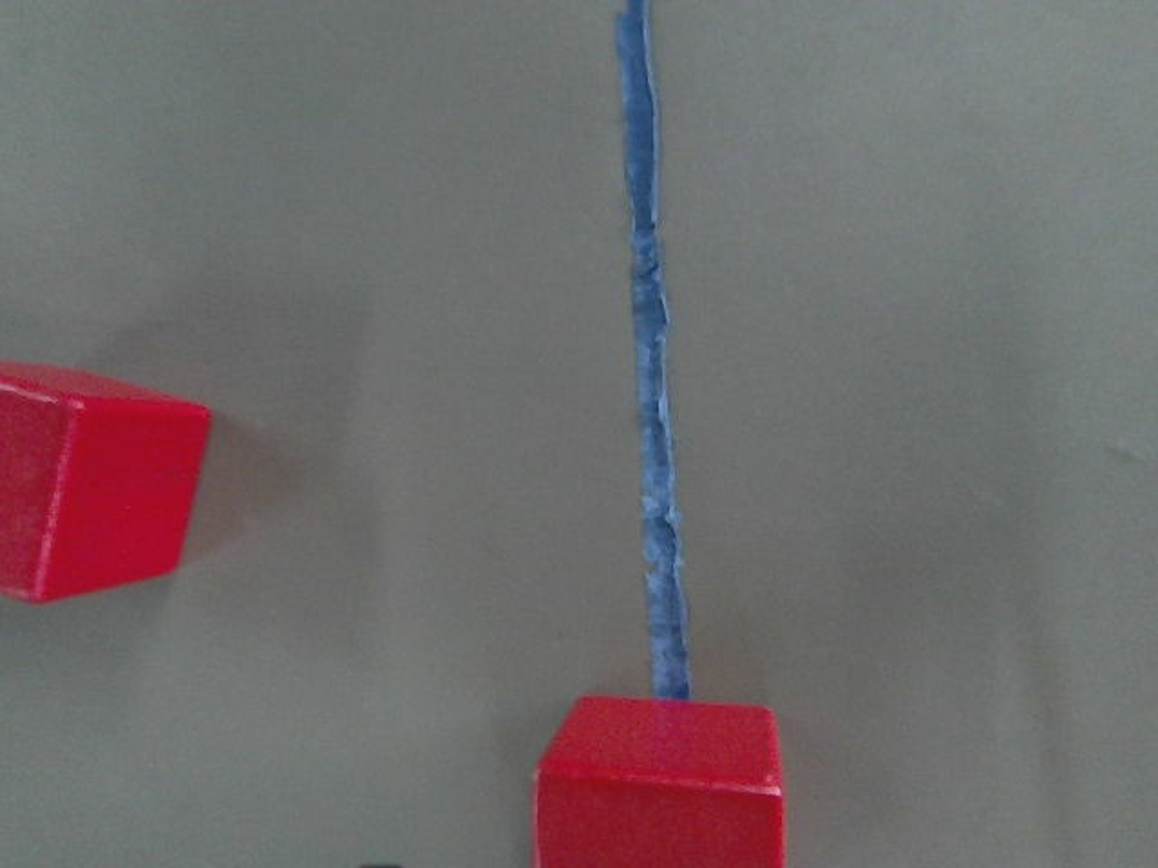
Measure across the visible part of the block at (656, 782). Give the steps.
Physical size: about 4.8 cm
Opposite edges: (536, 782), (780, 782)
Size in pixels = 780 - 536 = 244 px
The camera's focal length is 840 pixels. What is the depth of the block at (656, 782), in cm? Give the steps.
Depth = focal length * physical size / size in pixels = 840 * 4.8 / 244 = 16.5 cm
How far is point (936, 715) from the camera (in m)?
0.201
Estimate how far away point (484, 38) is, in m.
0.223
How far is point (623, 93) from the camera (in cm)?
21.6
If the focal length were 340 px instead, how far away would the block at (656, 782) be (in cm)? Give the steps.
Depth = focal length * physical size / size in pixels = 340 * 4.8 / 244 = 6.7 cm
